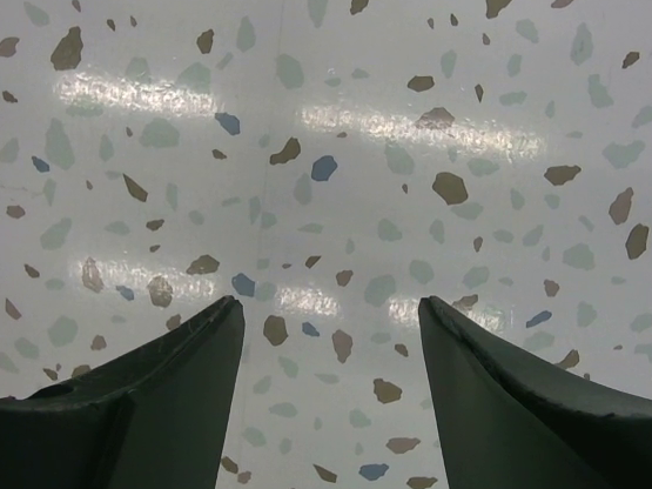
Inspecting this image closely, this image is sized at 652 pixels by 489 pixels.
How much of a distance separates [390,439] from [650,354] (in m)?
0.17

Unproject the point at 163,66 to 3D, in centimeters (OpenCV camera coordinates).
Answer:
(-8.6, -9.5, 24.7)

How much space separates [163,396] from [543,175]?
0.778 ft

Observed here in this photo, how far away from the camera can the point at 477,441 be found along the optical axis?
0.09m

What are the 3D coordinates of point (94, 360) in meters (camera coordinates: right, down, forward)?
(-0.141, 0.071, 0.282)

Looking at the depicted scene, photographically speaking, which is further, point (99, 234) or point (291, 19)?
point (99, 234)

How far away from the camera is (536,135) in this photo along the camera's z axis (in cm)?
25.0

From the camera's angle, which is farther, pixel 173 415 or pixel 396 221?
pixel 396 221

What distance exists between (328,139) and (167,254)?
0.11 metres

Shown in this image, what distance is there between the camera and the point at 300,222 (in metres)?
0.26

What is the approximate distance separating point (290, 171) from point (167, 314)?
0.11m

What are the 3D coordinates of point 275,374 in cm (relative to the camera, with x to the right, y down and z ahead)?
(-3.1, 7.9, 28.1)

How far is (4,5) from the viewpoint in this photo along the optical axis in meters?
0.24

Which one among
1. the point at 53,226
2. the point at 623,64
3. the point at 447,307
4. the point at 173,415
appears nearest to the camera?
the point at 173,415

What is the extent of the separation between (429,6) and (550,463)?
0.24 m

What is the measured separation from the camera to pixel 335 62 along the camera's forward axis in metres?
0.24

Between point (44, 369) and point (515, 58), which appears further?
point (44, 369)

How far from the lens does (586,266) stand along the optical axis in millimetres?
263

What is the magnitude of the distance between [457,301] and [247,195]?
13.6cm

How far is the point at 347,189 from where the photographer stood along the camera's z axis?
258 mm

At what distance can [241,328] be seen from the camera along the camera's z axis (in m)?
0.15

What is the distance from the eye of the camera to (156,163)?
0.845 ft

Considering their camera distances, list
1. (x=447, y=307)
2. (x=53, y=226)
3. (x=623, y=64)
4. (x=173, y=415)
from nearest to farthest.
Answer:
(x=173, y=415) < (x=447, y=307) < (x=623, y=64) < (x=53, y=226)
